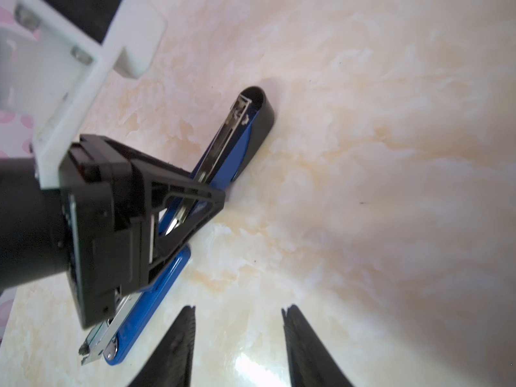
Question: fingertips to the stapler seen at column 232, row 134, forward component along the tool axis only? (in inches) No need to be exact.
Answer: 4 in

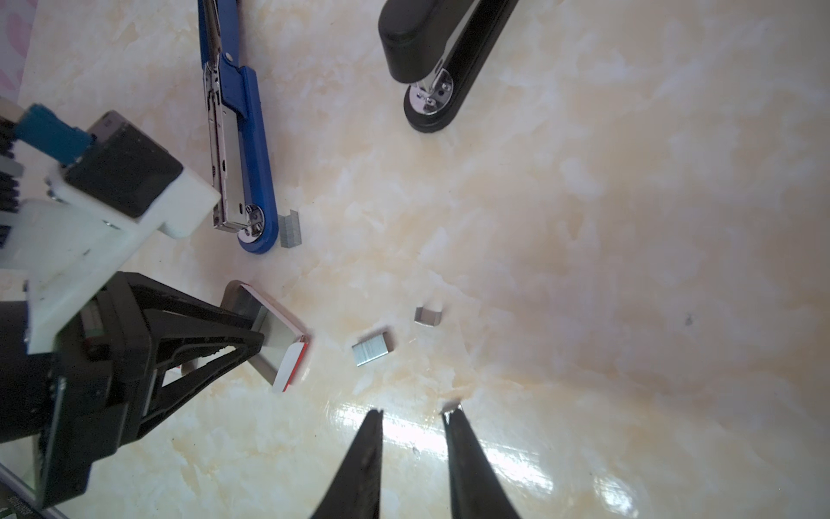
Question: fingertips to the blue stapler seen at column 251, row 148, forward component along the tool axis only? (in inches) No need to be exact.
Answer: 7 in

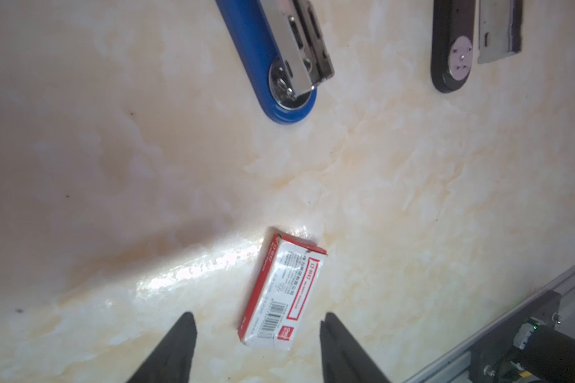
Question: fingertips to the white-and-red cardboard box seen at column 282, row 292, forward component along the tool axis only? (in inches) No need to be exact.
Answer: 2 in

